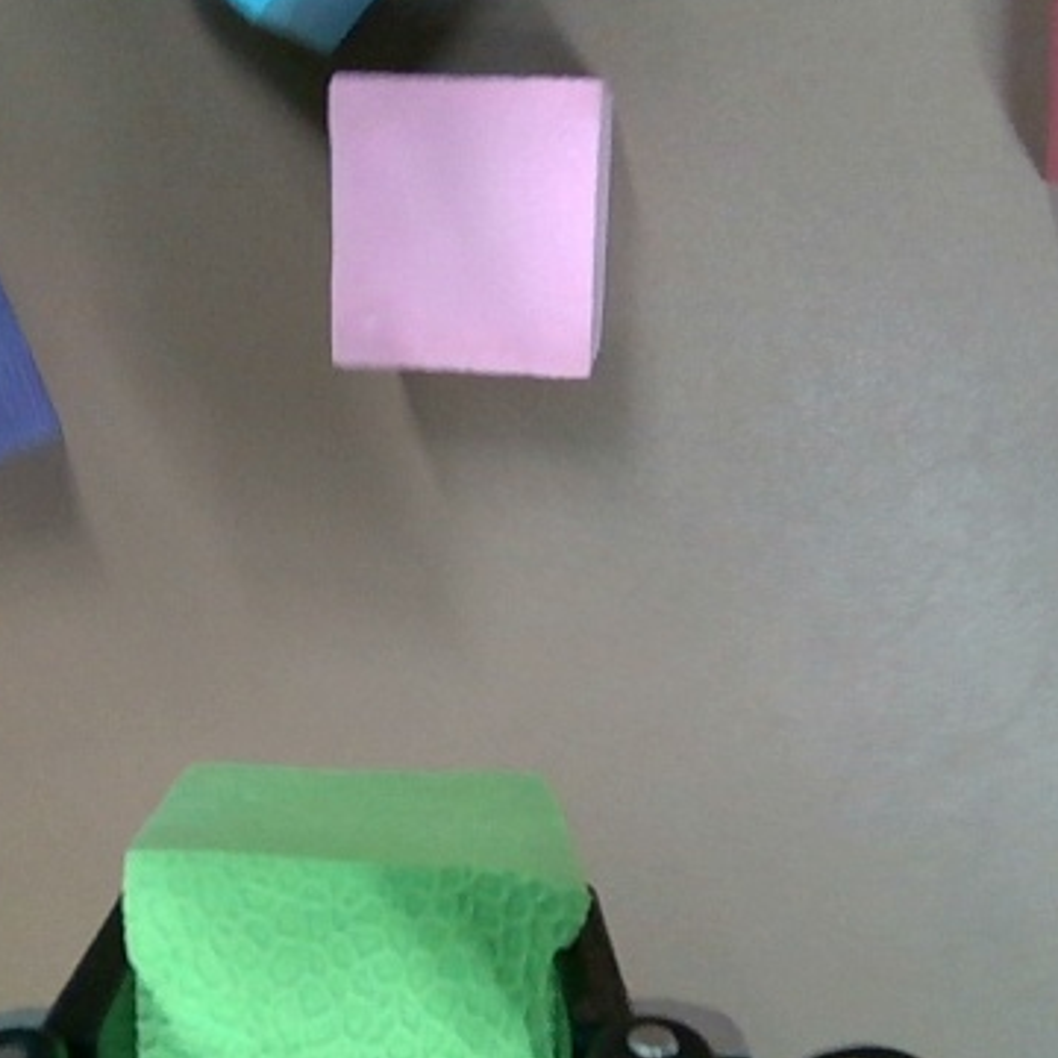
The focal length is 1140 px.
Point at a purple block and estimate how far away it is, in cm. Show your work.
Position in the image: (468, 180)
Opposite edges: (461, 371), (471, 78)
Apparent size = √((471 - 461)² + (371 - 78)²) = 293 px
Physical size ≈ 6.3 cm
Distance from the camera = focal length × physical size / apparent size = 1140 × 6.3 / 293 = 24.5 cm
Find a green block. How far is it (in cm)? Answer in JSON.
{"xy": [345, 938], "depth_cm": 13.3}
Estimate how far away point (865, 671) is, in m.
0.318
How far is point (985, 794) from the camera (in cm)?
32.0
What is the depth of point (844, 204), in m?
0.287
